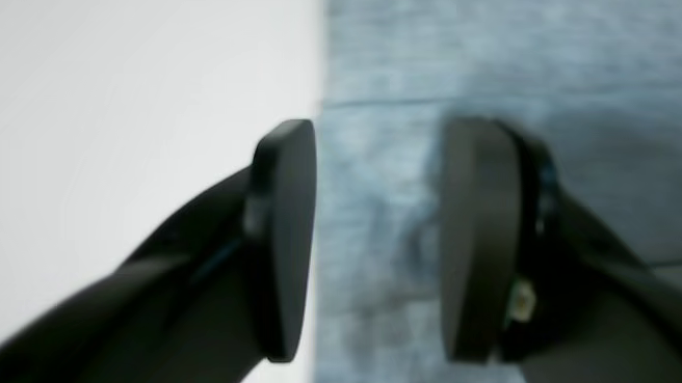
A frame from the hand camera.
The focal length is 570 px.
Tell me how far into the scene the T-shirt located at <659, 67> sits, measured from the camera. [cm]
18.1 centimetres or so.

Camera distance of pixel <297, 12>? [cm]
20.8 centimetres from the camera.

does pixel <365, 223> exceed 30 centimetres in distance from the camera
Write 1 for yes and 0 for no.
0

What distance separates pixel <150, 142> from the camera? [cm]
It's 21.8 centimetres away.

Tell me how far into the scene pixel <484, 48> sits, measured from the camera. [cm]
Roughly 19.4 centimetres from the viewpoint.

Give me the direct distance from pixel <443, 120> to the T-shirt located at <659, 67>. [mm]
I'd say 76 millimetres.

